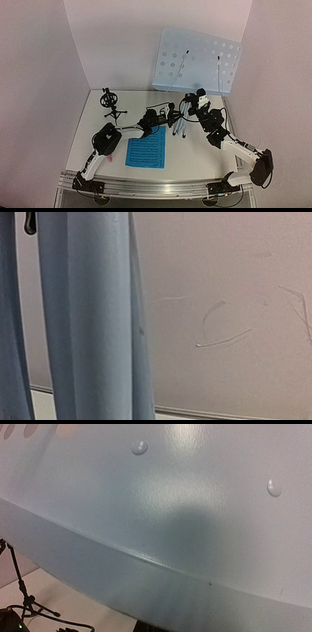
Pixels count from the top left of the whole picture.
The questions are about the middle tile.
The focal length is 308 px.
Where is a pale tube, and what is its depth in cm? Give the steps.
Pixel: (100, 351)
Edge pixels: (72, 342), (131, 341)
Apparent size = √((131 - 72)² + (342 - 341)²) = 59 px
Physical size ≈ 1.2 cm
Depth = focal length × physical size / apparent size = 308 × 1.2 / 59 = 6.3 cm
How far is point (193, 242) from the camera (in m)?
0.462
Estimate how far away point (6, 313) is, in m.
0.078
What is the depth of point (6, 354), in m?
0.080
